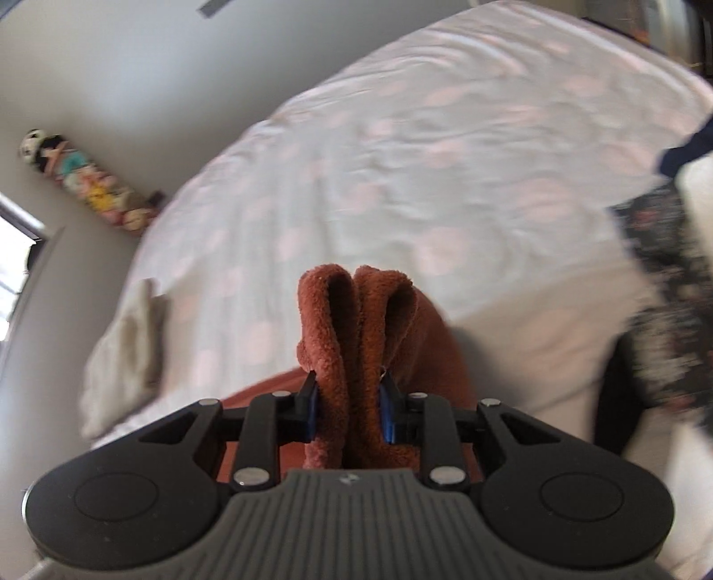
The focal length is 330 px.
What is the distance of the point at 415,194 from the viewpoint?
45.8cm

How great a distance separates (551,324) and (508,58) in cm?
56.3

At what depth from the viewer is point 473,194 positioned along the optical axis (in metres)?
0.400

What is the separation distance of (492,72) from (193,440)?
0.706 m

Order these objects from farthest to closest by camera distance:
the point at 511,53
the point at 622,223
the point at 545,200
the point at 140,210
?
the point at 140,210
the point at 511,53
the point at 545,200
the point at 622,223

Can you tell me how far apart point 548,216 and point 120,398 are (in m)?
0.868

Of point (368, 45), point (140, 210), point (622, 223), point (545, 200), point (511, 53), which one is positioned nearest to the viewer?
point (622, 223)

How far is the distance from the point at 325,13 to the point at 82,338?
2.171 metres

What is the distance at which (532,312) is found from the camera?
0.300 metres

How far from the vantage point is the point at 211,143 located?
1756 millimetres

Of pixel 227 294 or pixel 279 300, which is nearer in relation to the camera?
pixel 279 300

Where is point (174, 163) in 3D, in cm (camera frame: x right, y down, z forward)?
(-111.3, -87.1, 181.0)

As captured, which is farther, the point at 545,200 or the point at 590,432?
the point at 545,200

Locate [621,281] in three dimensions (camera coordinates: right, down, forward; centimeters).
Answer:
(27.1, -1.9, 25.3)

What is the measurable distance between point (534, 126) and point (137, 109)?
2046 mm

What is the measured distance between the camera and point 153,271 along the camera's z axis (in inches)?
37.08

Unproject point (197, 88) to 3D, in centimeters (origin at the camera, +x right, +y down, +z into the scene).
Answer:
(-84.3, -117.9, 145.2)

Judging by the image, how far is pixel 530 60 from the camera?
17.88 inches

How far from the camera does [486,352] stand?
31.1 cm

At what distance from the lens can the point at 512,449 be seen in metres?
0.063

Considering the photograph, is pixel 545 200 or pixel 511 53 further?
pixel 511 53

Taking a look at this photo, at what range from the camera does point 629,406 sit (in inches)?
7.68

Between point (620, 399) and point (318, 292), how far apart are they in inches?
10.34
